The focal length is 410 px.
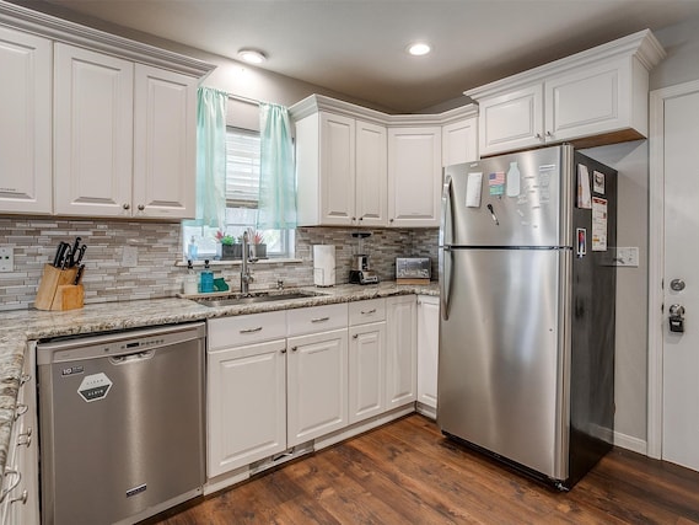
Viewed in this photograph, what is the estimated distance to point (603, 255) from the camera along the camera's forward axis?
233cm

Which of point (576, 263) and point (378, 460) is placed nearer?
point (576, 263)

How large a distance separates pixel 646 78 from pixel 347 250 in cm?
226

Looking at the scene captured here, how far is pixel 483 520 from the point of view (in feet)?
6.08

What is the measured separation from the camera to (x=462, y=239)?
2.41 m

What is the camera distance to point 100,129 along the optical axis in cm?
205

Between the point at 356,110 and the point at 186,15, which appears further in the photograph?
the point at 356,110

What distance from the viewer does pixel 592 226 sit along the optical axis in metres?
2.19

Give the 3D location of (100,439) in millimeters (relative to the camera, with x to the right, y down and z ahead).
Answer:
(-1030, 733, 1729)

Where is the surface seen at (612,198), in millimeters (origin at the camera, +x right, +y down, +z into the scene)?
(1577, -382, 2406)

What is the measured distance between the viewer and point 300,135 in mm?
3054

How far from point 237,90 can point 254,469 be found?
2388 millimetres

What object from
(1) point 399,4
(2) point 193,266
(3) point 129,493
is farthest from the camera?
(2) point 193,266

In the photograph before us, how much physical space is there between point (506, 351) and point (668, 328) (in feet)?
3.25

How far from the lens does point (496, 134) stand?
2.68m

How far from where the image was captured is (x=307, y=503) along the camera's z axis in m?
2.01

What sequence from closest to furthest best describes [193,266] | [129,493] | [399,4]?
[129,493]
[399,4]
[193,266]

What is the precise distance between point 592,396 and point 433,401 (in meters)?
1.01

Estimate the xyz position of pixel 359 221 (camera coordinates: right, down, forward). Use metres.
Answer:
(0.08, -0.31, 3.12)

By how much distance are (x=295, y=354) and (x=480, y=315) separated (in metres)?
1.09

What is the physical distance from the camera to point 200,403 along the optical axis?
201 centimetres

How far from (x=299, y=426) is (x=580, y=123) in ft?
7.74

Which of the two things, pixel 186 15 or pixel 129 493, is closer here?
pixel 129 493
